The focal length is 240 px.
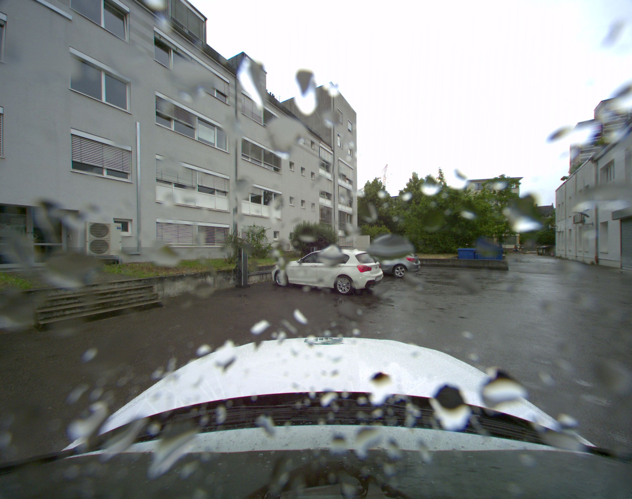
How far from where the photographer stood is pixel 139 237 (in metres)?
10.9

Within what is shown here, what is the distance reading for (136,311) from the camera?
5534 mm

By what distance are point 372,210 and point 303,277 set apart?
34.8m

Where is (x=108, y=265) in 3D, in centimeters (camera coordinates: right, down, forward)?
(-835, 68, 933)

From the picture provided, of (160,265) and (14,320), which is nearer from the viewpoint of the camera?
(14,320)

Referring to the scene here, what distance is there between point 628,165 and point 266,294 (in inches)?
907

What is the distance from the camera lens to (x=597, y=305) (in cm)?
593

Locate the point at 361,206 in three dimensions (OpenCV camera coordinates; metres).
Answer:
(7.15, -7.18, 41.49)

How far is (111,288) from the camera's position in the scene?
5.74m

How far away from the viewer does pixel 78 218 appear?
924 cm

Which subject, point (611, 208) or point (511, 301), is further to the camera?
point (611, 208)

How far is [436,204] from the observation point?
23.1m

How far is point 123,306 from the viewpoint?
18.1 feet

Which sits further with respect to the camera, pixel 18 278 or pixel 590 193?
pixel 590 193

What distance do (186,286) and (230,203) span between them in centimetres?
899

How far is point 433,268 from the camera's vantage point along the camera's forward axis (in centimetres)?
1520

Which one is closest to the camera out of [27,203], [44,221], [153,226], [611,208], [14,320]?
[14,320]

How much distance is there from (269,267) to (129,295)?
527 cm

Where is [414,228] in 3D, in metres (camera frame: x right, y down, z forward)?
(9.55, -1.97, 24.13)

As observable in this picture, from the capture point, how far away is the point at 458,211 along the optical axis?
71.3 feet

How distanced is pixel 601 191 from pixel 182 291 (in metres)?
29.1

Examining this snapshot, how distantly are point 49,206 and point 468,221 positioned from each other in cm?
2793

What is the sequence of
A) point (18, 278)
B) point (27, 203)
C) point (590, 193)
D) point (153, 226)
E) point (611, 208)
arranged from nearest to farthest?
point (18, 278)
point (27, 203)
point (153, 226)
point (611, 208)
point (590, 193)
